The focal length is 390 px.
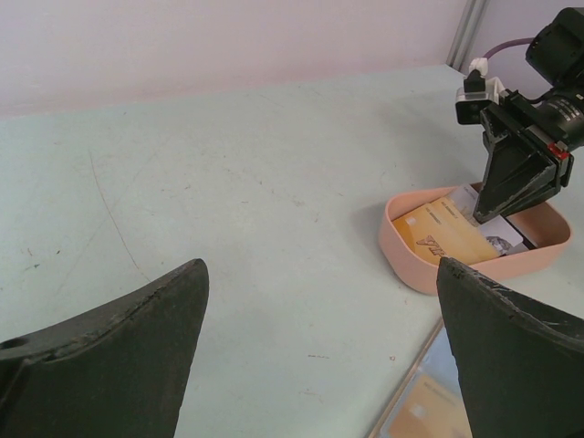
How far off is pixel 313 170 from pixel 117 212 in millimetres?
212

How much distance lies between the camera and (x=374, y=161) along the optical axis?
0.491m

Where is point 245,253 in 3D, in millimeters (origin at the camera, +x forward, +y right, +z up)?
(362, -41, -31)

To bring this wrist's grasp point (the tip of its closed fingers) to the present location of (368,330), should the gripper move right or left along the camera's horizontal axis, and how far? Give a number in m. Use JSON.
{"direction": "right", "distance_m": 0.050}

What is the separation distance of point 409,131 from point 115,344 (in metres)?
0.536

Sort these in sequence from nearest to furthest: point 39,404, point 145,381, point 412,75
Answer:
point 39,404 < point 145,381 < point 412,75

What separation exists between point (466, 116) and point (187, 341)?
0.426 meters

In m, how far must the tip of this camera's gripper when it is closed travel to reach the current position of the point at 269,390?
0.161

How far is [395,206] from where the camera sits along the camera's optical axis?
0.375 meters

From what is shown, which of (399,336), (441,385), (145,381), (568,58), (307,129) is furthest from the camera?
(307,129)

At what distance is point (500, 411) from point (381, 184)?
0.379m

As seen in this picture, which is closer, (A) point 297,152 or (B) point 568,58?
(B) point 568,58

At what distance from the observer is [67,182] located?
1.346 ft

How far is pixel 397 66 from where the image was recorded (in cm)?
73.9

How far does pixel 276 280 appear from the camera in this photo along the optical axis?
34.2 cm

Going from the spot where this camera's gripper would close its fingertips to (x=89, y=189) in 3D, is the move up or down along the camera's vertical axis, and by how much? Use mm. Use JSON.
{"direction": "up", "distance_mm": 48}

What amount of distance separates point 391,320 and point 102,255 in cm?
25.0

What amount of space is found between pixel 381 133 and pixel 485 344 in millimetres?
477

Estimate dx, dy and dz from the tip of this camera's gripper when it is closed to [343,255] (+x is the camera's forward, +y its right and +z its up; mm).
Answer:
(220, 38, -17)

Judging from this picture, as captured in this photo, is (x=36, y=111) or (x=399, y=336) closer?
(x=399, y=336)

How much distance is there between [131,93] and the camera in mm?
534

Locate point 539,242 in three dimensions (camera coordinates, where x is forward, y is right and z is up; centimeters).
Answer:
(38.7, 26.0, -2.4)

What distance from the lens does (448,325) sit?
0.132 meters

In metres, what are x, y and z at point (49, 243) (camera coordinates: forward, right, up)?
(0.352, -0.205, -0.021)

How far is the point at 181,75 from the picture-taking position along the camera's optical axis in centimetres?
55.0

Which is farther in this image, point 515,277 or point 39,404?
point 515,277

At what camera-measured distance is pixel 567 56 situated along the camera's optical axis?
0.351 metres
